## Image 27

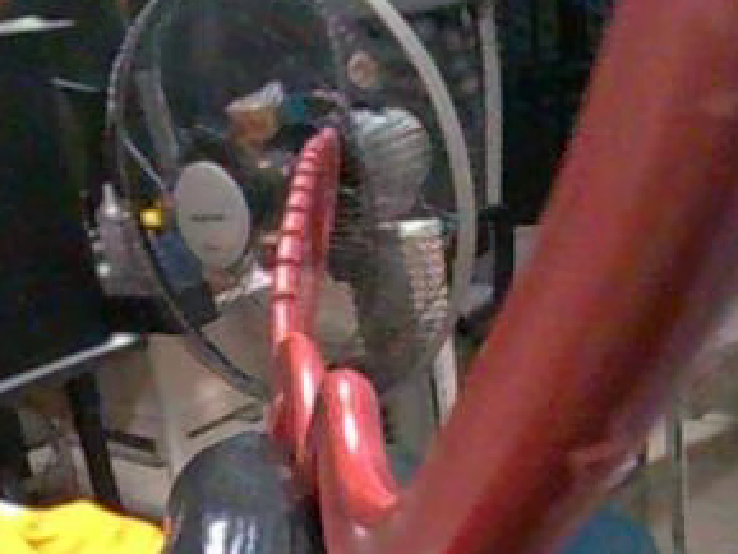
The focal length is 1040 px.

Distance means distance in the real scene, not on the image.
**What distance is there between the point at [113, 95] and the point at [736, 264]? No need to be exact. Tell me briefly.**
About 101 centimetres.

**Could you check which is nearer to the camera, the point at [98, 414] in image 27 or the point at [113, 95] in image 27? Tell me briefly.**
the point at [113, 95] in image 27

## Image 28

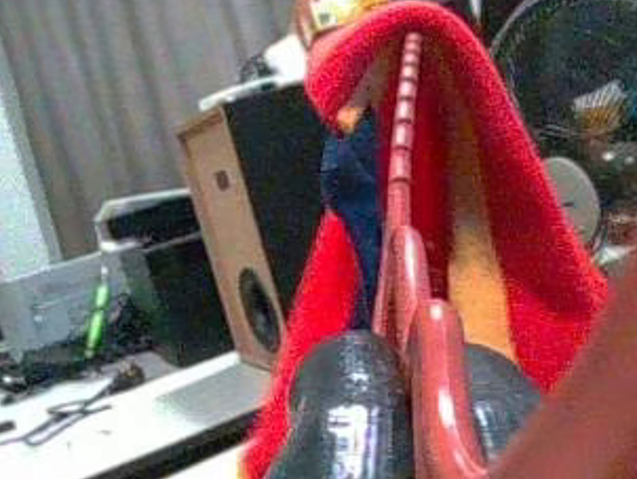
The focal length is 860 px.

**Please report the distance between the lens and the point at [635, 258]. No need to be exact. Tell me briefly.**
That's 5 centimetres.

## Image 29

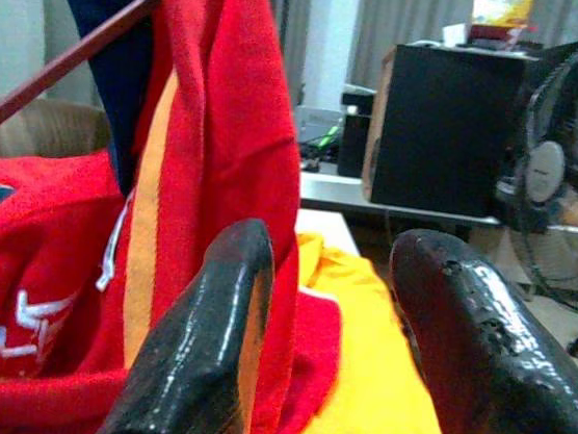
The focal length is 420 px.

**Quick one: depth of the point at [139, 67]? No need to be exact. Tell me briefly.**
About 23 centimetres from the camera.

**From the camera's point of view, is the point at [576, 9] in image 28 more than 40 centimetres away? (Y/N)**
Y

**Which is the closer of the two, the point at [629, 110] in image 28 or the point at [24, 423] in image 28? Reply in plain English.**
The point at [629, 110] in image 28, by the look of it.

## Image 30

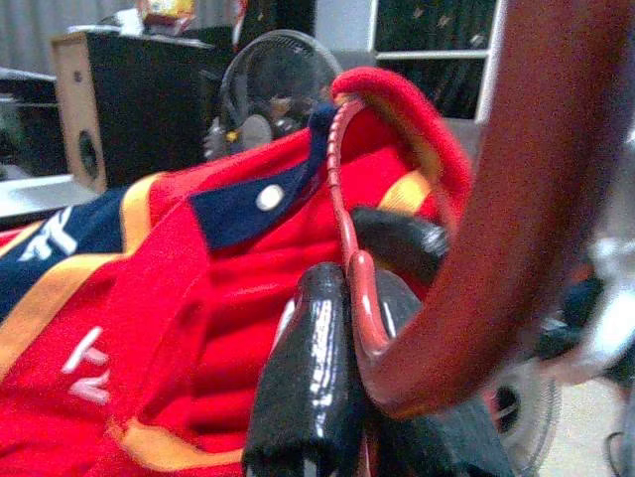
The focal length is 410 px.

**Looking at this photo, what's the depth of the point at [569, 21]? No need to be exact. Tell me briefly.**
4 centimetres from the camera.

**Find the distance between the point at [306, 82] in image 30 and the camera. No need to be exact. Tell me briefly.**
Roughly 86 centimetres from the viewpoint.

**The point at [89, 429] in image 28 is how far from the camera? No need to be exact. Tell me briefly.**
Somewhere near 108 centimetres.

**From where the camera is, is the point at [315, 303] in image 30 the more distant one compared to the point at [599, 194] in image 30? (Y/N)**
Y

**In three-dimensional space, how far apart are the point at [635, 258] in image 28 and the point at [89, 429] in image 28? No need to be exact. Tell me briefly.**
That's roughly 110 centimetres.

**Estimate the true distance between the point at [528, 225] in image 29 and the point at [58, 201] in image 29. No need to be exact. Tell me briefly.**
That's roughly 76 centimetres.

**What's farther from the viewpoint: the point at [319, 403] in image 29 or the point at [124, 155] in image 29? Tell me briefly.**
The point at [319, 403] in image 29.

